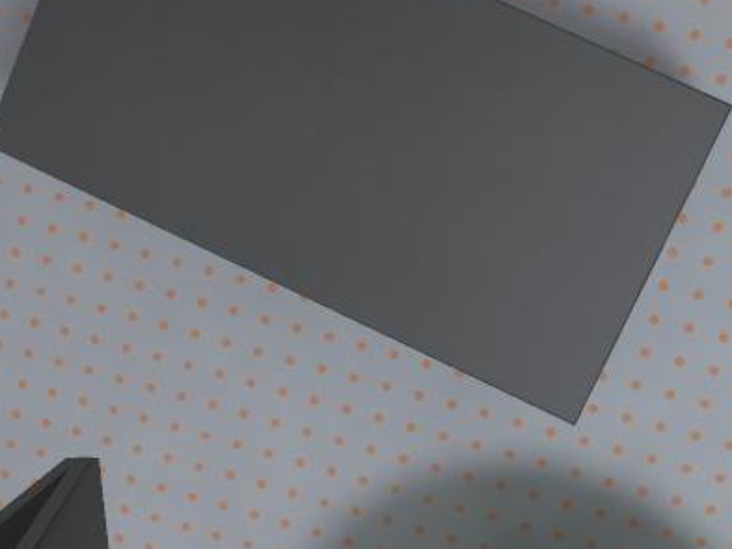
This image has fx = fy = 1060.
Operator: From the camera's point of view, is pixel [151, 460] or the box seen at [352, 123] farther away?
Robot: pixel [151, 460]
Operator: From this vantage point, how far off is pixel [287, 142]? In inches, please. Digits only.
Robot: 10.7
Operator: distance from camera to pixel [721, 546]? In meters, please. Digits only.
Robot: 0.316
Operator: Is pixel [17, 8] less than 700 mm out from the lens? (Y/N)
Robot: Y
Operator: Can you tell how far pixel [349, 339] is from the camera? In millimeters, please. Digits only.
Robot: 327
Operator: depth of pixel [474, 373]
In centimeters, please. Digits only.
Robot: 27.3
